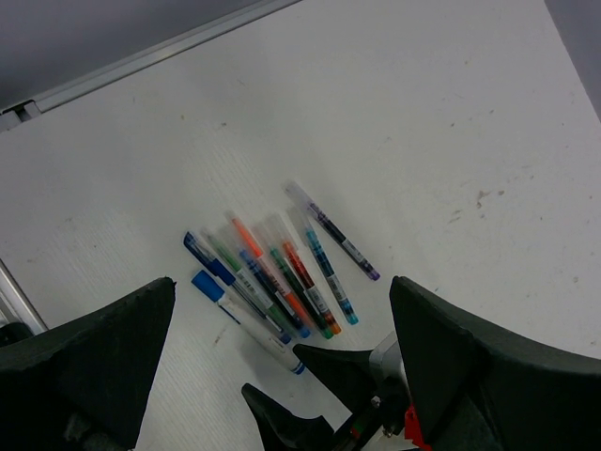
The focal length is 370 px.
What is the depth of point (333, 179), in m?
0.400
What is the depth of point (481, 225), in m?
0.451
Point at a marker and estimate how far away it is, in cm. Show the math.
Location: (293, 190)
Endpoints: (287, 183), (375, 279)
Size in pixels = √((375 - 287)² + (279 - 183)²) = 130 px
True size ≈ 14.3 cm
Depth = focal length · true size / size in pixels = 370 · 14.3 / 130 = 40.7 cm
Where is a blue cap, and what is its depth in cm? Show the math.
Location: (203, 281)
Endpoints: (196, 275), (219, 298)
Size in pixels = √((219 - 196)² + (298 - 275)²) = 33 px
True size ≈ 3.2 cm
Depth = focal length · true size / size in pixels = 370 · 3.2 / 33 = 35.9 cm
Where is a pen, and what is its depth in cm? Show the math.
Location: (307, 232)
Endpoints: (296, 211), (352, 324)
Size in pixels = √((352 - 296)² + (324 - 211)²) = 126 px
True size ≈ 13.5 cm
Depth = focal length · true size / size in pixels = 370 · 13.5 / 126 = 39.6 cm
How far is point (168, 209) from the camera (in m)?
0.353
